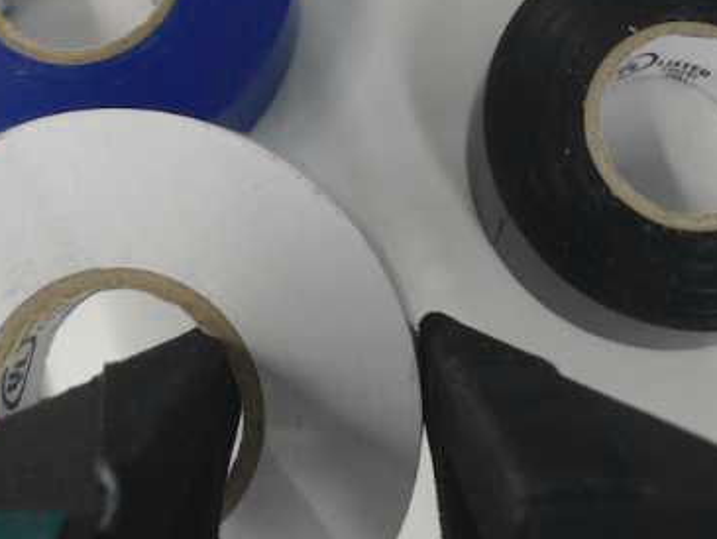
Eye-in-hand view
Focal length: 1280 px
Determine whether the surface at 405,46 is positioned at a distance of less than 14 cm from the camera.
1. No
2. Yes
1.
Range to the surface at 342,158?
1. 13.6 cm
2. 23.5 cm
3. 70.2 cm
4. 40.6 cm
2.
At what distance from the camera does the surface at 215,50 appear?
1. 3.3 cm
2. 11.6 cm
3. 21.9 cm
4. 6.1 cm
3.
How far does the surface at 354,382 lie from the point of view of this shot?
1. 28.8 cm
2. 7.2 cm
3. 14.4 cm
3.
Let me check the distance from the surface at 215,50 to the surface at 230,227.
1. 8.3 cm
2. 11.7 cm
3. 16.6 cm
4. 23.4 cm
1.
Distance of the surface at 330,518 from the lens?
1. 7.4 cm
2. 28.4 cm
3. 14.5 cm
3.
